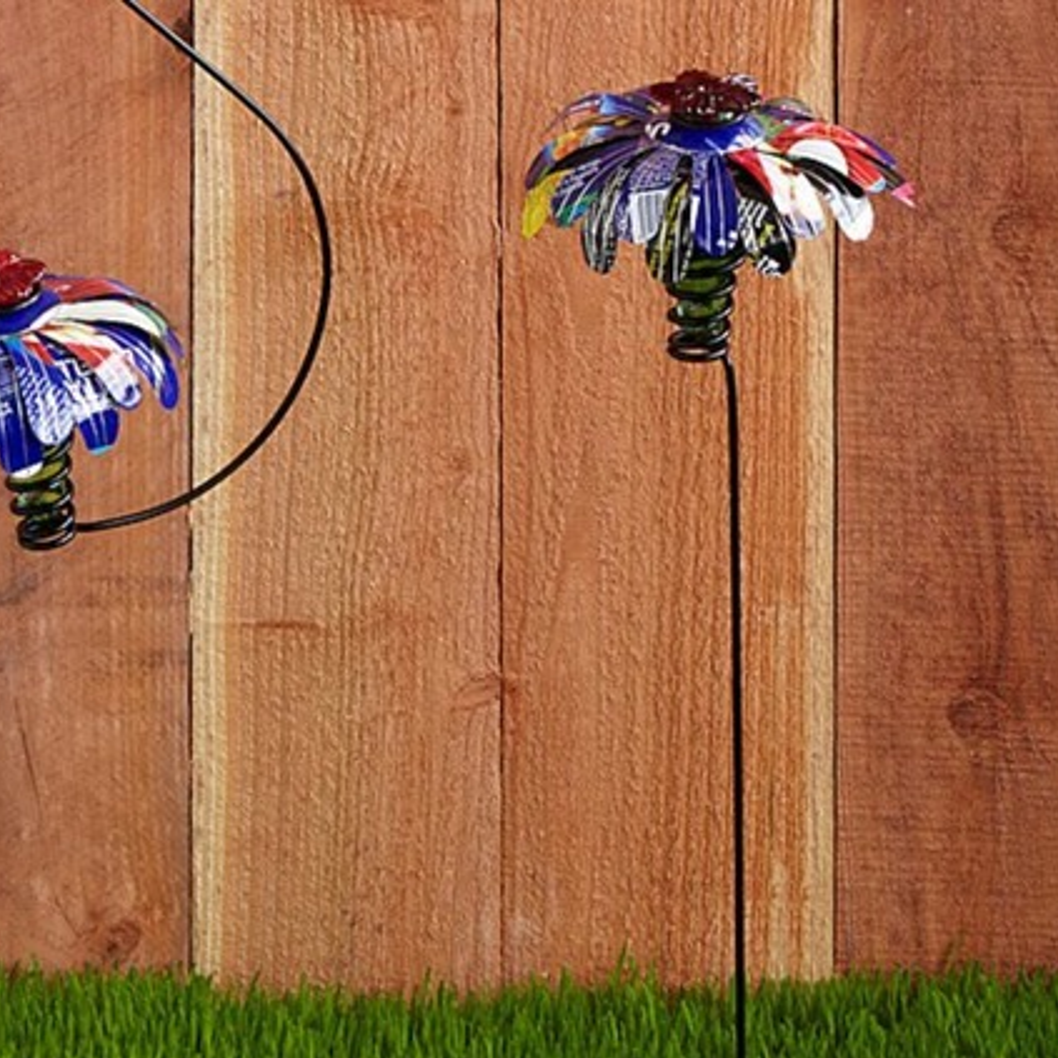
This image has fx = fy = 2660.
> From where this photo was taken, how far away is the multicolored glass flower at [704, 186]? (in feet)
Looks like 3.3 ft.
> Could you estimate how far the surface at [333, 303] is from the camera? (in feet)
I'd estimate 4.4 ft.
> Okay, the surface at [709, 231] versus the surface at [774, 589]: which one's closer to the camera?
The nearer one is the surface at [709, 231].
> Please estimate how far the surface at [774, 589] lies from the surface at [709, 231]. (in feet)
About 1.2 ft, straight-line.
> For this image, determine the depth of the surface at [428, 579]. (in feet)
Approximately 4.4 ft.
